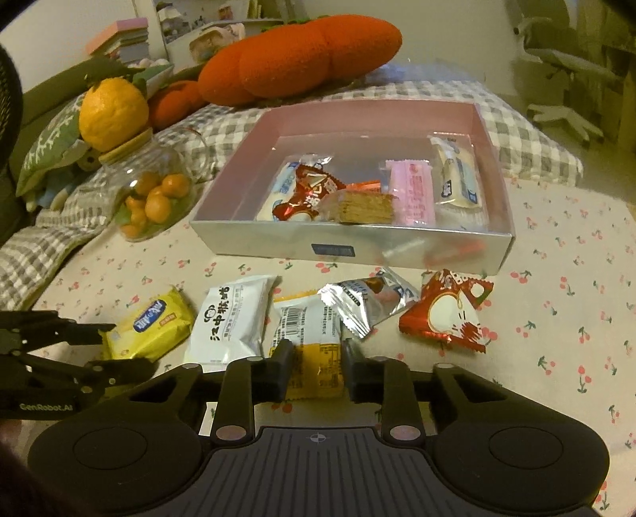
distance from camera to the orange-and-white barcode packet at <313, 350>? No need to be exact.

about 15 centimeters

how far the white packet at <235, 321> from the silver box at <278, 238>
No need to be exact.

about 7 centimeters

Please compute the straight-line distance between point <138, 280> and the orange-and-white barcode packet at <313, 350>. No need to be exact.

about 23 centimeters

